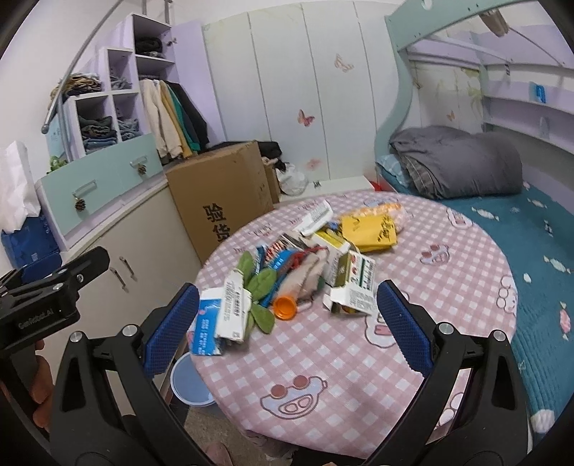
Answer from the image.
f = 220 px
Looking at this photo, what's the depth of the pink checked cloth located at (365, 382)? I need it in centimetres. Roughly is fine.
Approximately 17 cm.
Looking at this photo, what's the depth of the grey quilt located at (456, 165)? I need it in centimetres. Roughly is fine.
Approximately 88 cm.
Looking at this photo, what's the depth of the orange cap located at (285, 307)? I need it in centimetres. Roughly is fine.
Approximately 27 cm.
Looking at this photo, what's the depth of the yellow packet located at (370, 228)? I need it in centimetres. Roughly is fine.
Approximately 35 cm.
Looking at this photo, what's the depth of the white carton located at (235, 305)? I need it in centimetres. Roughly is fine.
Approximately 25 cm.
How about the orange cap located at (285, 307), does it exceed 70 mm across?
No.
